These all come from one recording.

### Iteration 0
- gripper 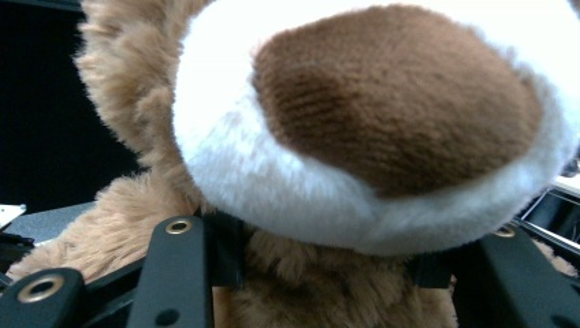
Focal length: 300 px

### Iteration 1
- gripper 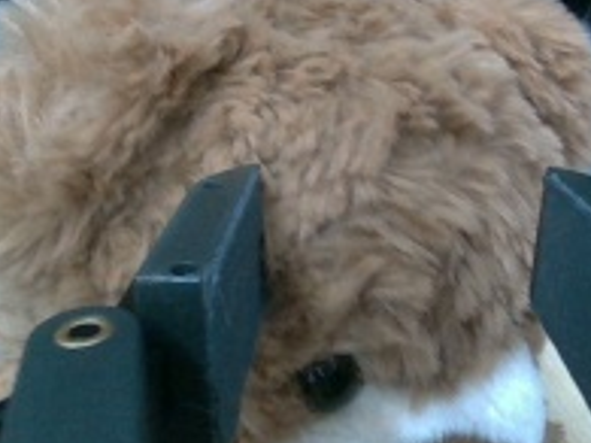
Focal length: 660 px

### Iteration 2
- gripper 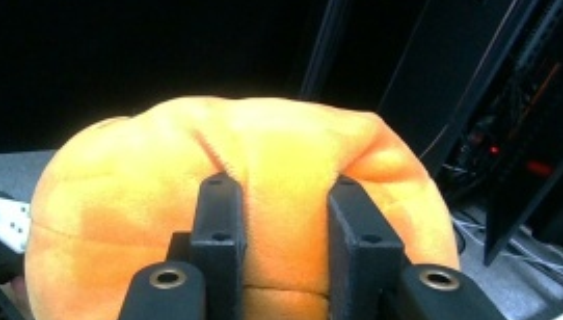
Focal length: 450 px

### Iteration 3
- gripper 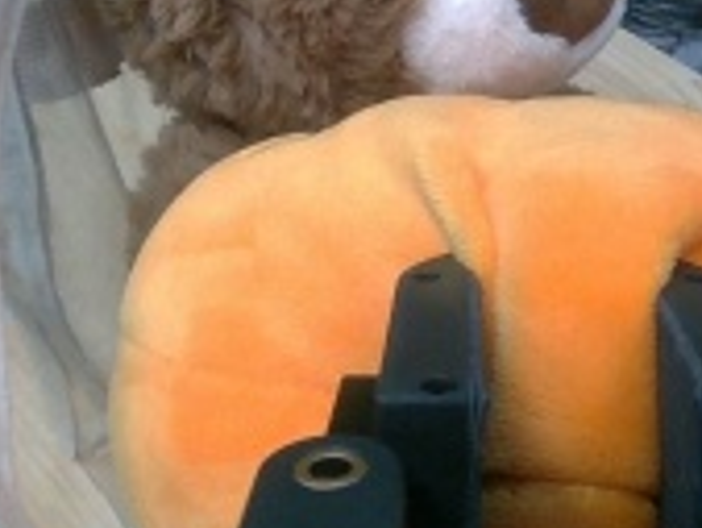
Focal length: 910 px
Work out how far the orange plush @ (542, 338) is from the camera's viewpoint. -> The range from the camera to the orange plush @ (542, 338) is 4.0 in.
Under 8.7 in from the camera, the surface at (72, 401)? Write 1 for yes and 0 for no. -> 0
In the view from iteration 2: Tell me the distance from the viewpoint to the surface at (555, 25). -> The surface at (555, 25) appears at a camera distance of 73.6 in.
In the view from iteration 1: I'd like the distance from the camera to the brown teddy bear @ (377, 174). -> The camera's distance to the brown teddy bear @ (377, 174) comes out to 4.9 in.
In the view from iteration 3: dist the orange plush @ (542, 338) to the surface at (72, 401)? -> The vector from the orange plush @ (542, 338) to the surface at (72, 401) has a length of 10.8 in.
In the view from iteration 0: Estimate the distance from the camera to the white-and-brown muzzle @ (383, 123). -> Judging by eye, the white-and-brown muzzle @ (383, 123) is 1.8 in from the camera.
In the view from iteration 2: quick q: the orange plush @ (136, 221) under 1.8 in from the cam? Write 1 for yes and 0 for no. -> 0
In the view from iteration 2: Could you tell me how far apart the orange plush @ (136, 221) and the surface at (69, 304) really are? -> The orange plush @ (136, 221) and the surface at (69, 304) sit about 1.1 in from each other.
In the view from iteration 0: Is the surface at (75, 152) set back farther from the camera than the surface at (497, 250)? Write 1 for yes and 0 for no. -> 1
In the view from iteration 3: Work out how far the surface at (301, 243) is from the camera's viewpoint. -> The camera's distance to the surface at (301, 243) comes out to 4.8 in.
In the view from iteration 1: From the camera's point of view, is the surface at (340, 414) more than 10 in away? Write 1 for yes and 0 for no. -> 0
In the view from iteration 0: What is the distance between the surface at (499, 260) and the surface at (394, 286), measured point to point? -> The real-world distance between the surface at (499, 260) and the surface at (394, 286) is approximately 1.0 in.
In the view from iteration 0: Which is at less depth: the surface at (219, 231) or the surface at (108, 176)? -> Out of the surface at (219, 231) and the surface at (108, 176), closest to the camera is the surface at (219, 231).
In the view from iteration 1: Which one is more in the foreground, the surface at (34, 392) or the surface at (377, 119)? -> Out of the surface at (34, 392) and the surface at (377, 119), closest to the camera is the surface at (34, 392).
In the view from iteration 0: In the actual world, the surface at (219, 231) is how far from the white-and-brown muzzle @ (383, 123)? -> Taking depth into account, the surface at (219, 231) and the white-and-brown muzzle @ (383, 123) are 2.0 in apart.
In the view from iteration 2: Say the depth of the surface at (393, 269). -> In camera coordinates, the surface at (393, 269) has a depth of 3.1 in.
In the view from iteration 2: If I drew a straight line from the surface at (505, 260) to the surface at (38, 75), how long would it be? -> The Euclidean distance from the surface at (505, 260) to the surface at (38, 75) measures 71.8 in.
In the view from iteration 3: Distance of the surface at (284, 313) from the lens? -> In camera coordinates, the surface at (284, 313) has a depth of 4.7 in.
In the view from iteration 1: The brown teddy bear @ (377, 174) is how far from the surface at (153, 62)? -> As the crow flies, the surface at (153, 62) to the brown teddy bear @ (377, 174) is 1.9 in.
